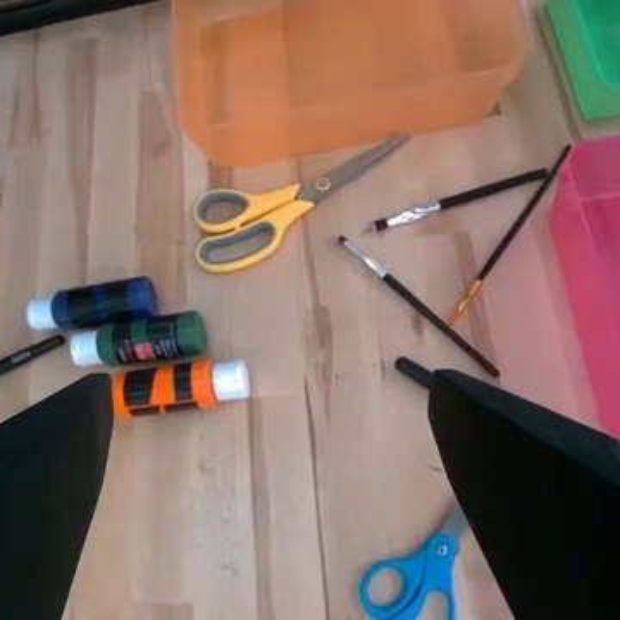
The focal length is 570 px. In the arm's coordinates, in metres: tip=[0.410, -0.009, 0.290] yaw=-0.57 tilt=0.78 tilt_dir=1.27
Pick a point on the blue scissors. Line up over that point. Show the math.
Blue scissors: at (424, 569)
Spot straight below the gripper: (360, 494)
Error right in the picture: about 0.036 m
Error up in the picture: about -0.045 m
Picture right, in the arm's axes = (cos(yaw), sin(yaw)) = (cos(-0.57), sin(-0.57)) = (0.842, -0.540)
Picture up, in the arm's axes = (-sin(yaw), cos(yaw)) = (0.540, 0.842)
Move = error right * picture right + error up * picture up = 0.036 * (0.842, -0.540) + (-0.045) * (0.540, 0.842) = (0.006, -0.057) m
New position = tip + move = (0.410, -0.009) + (0.006, -0.057) = (0.416, -0.066) m
Distance to move = sqrt(0.006^2 + (-0.057)^2) = 0.057 m
Lined up before the move (within 0.02 m)? 0.057 >= 0.02, so no
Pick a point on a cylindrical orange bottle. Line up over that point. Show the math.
Cylindrical orange bottle: at (159, 390)
Spot straight below the gripper: (360, 494)
Error right in the picture: about -0.132 m
Error up in the picture: about 0.070 m
Picture right, in the arm's axes = (cos(yaw), sin(yaw)) = (cos(-0.57), sin(-0.57)) = (0.842, -0.540)
Picture up, in the arm's axes = (-sin(yaw), cos(yaw)) = (0.540, 0.842)
Move = error right * picture right + error up * picture up = -0.132 * (0.842, -0.540) + 0.070 * (0.540, 0.842) = (-0.073, 0.130) m
New position = tip + move = (0.410, -0.009) + (-0.073, 0.130) = (0.337, 0.121) m
Distance to move = sqrt((-0.073)^2 + 0.130^2) = 0.149 m
Lined up before the move (within 0.02 m)? 0.149 >= 0.02, so no
